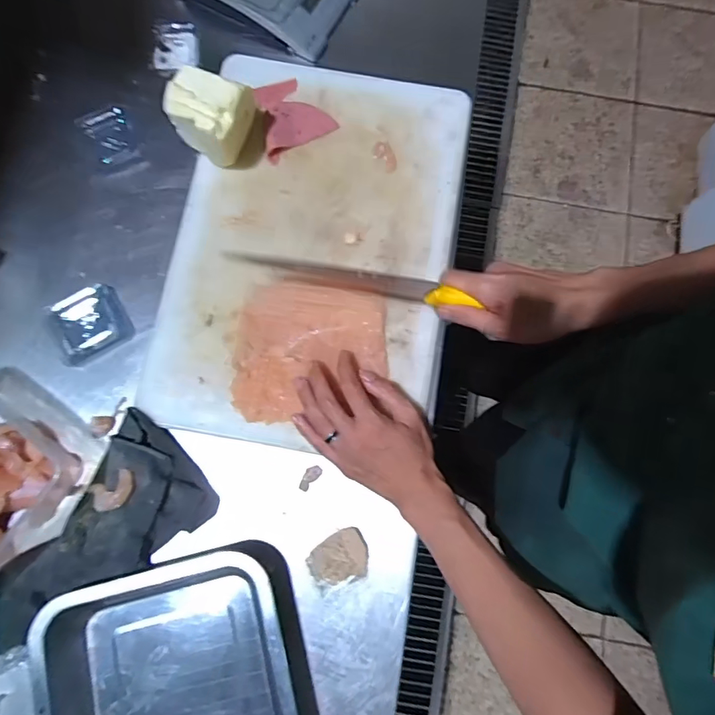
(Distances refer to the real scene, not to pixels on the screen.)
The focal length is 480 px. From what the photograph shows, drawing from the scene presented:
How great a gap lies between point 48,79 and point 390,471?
609 millimetres

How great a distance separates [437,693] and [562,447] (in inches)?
44.52

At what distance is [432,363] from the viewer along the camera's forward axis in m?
0.509

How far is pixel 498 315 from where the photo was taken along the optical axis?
435 millimetres

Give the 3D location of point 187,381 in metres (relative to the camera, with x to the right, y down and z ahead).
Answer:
(-0.177, 0.026, 0.498)

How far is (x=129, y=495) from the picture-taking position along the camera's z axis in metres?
0.456

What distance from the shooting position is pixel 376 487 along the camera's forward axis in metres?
0.464

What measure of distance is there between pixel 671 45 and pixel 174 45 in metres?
1.822

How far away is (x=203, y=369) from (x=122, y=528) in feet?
0.553

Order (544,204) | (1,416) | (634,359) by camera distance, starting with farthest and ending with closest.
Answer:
1. (544,204)
2. (1,416)
3. (634,359)

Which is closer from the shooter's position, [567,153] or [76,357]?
[76,357]

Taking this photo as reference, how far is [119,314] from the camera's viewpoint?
519 mm

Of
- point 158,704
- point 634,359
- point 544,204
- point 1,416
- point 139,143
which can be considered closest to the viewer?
point 634,359

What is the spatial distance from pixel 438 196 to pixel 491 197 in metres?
1.047

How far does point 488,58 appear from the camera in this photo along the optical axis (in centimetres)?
160.5

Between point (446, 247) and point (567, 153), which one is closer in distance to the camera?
point (446, 247)

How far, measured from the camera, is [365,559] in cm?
48.1

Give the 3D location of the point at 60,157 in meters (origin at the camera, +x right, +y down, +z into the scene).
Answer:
(-0.341, -0.229, 0.547)

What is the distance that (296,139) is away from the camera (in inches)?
21.63

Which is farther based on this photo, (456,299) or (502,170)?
(502,170)

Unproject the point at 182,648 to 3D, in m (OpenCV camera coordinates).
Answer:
(-0.168, 0.279, 0.457)

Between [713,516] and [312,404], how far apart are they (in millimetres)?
320

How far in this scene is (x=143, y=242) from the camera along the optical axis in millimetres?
535
